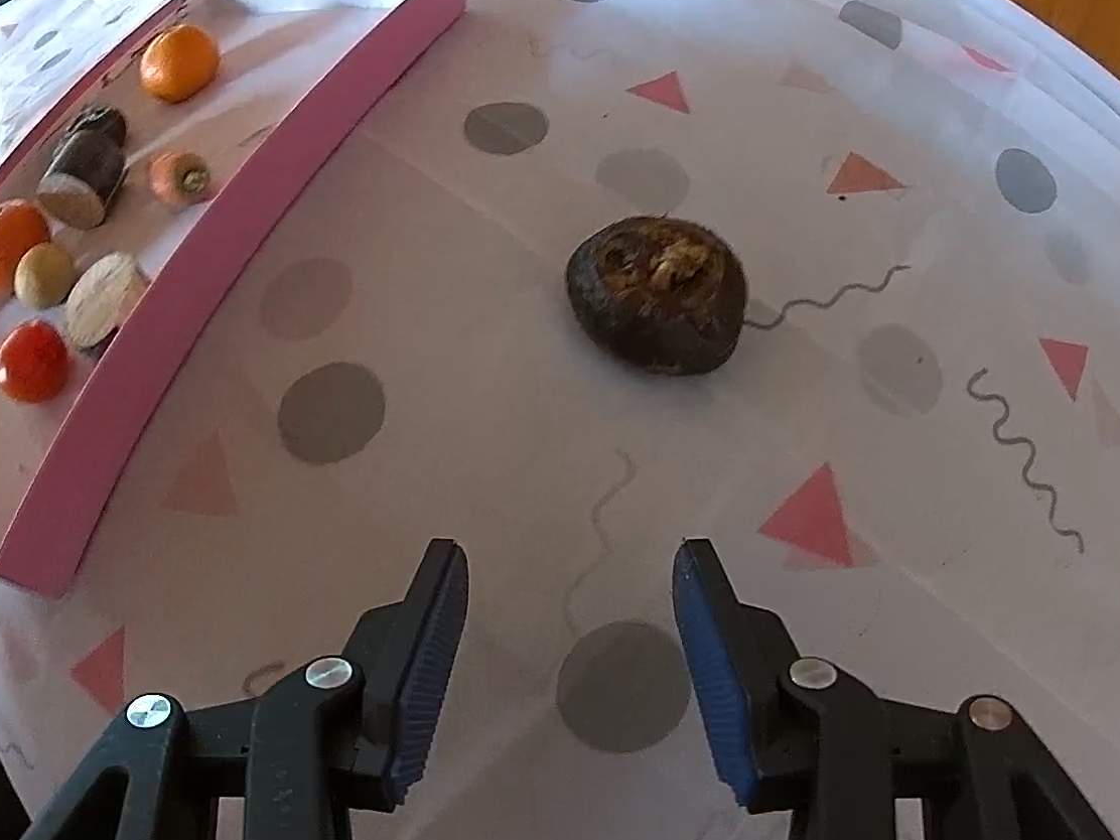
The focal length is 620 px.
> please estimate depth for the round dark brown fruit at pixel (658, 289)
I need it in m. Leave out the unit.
0.152
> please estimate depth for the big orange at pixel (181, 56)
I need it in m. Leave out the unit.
0.218
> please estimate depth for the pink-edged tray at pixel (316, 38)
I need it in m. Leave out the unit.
0.251
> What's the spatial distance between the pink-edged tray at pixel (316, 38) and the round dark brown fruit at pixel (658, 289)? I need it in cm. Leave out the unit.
22.9
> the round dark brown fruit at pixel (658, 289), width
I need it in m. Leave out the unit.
0.047
